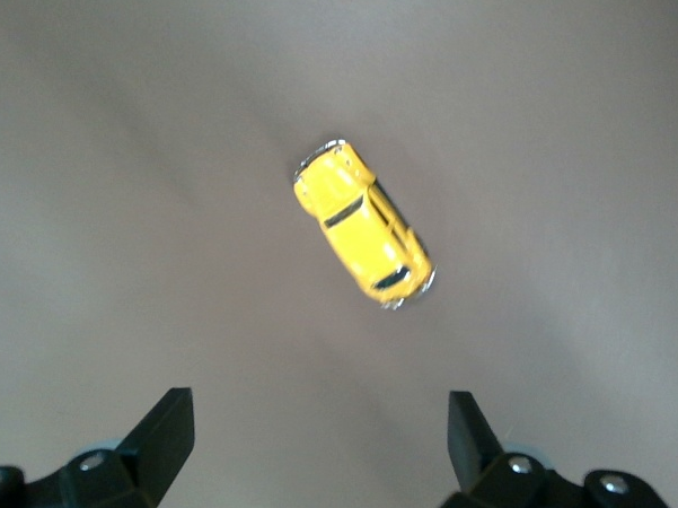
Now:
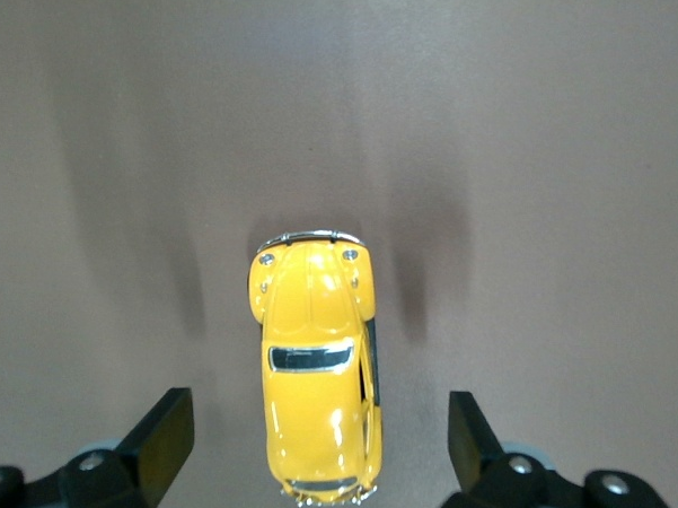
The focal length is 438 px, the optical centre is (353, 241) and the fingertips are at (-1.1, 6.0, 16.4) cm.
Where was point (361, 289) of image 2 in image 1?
[354, 164]
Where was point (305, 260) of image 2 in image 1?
[318, 168]
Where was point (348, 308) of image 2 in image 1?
[352, 179]
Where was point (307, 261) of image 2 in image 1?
[319, 168]
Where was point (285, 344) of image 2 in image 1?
[330, 215]
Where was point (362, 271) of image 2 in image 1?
[350, 154]
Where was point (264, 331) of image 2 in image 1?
[317, 216]
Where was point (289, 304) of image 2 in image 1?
[321, 194]
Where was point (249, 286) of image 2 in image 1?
[298, 197]
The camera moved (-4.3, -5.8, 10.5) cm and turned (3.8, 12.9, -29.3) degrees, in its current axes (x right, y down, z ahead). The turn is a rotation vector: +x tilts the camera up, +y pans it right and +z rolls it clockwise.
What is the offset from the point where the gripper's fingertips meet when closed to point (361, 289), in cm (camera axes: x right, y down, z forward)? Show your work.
Same point in image 1: (354, 164)
Lens distortion: small
With the camera's turn undone = (354, 164) rotated by (-3.8, -12.9, 29.3) degrees = (290, 177)
Parallax in y = 177 - 289 = -112 px
Pixels from centre = 177 - 241 = -64 px
Depth = (focal length * move down - pixels from centre * move ahead) / parallax = (438 * (-5.8) - (-64) * 10.5) / (-112) = (-2540.4 - (-672)) / (-112) = -1868.4 / (-112) = 16.7 cm
Right of the camera = (x - centre x) * depth / focal length = (361 - 353) * 16.7 / 438 = 0.3 cm
Down from the camera = (y - centre y) * depth / focal length = (289 - 241) * 16.7 / 438 = 1.8 cm
Offset = (right, down, depth) - fingertips = (0.3, 1.8, 16.7) - (-1.1, 6.0, 16.4) = (1.4, -4.2, 0.3) cm
Would closing now pinch that exact spot? no
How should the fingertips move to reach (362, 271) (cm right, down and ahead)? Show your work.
Same point in image 1: (350, 154)
Lens distortion: small
With the camera's turn undone = (350, 154) rotated by (-3.8, -12.9, 29.3) degrees = (291, 166)
Parallax in y = 166 - 271 = -105 px
Pixels from centre = 166 - 241 = -75 px
Depth = (focal length * move down - pixels from centre * move ahead) / parallax = (438 * (-5.8) - (-75) * 10.5) / (-105) = (-2540.4 - (-787.5)) / (-105) = -1752.9 / (-105) = 16.7 cm
Right of the camera = (x - centre x) * depth / focal length = (362 - 353) * 16.7 / 438 = 0.3 cm
Down from the camera = (y - centre y) * depth / focal length = (271 - 241) * 16.7 / 438 = 1.1 cm
Offset = (right, down, depth) - fingertips = (0.3, 1.1, 16.7) - (-1.1, 6.0, 16.4) = (1.4, -4.9, 0.3) cm
Would closing now pinch that exact spot? no
